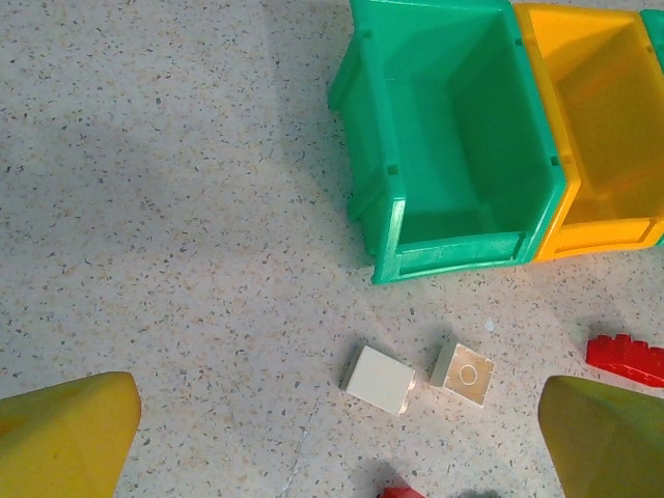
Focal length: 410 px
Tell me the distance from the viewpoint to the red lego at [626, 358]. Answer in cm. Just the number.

29.0

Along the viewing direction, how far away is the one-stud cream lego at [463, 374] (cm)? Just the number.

26.5

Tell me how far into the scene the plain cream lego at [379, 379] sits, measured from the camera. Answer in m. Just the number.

0.256

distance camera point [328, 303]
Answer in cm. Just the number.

27.6

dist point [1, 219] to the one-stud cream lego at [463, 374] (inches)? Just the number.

11.9

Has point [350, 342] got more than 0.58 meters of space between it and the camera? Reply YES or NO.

NO

